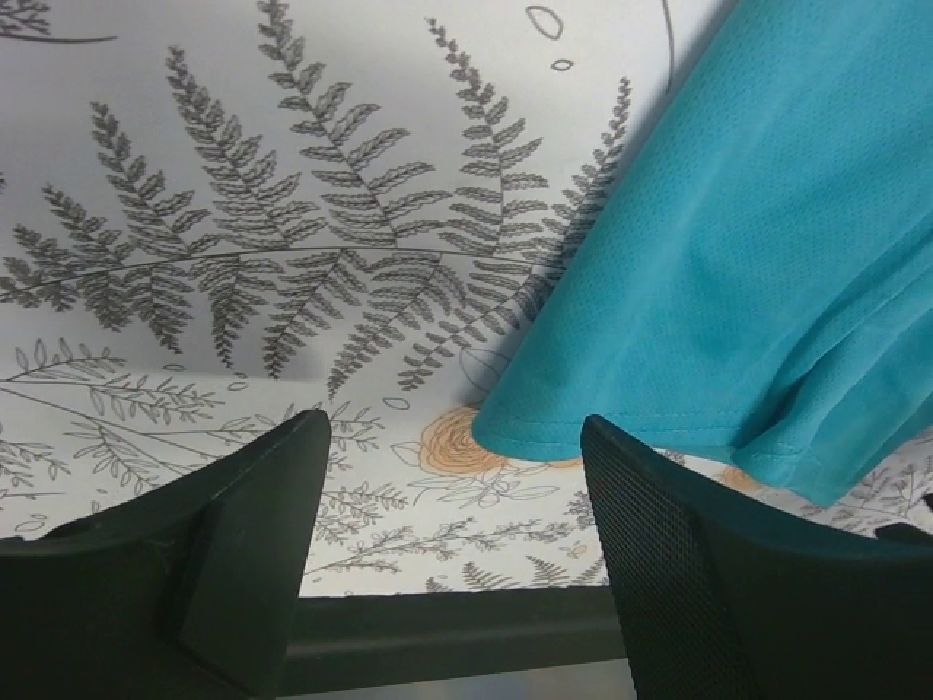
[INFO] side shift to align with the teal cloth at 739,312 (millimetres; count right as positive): +86
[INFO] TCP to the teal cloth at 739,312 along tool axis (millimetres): 38
